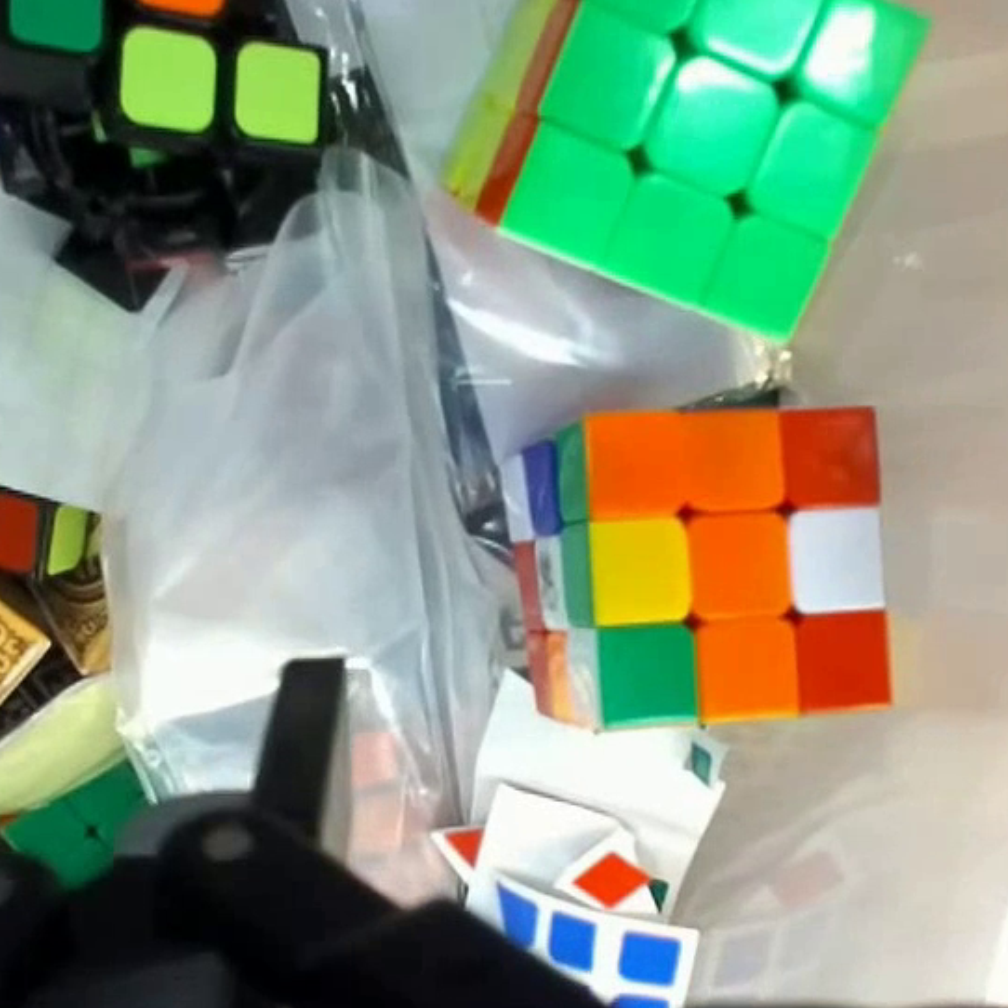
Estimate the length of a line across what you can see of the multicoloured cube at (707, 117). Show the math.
Physical size ≈ 6.6 cm
Endpoints: (508, 29), (860, 186)
Apparent size = √((860 - 508)² + (186 - 29)²) = 385 px
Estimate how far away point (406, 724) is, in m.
0.35
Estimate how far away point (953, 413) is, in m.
0.24
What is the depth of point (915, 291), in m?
0.25
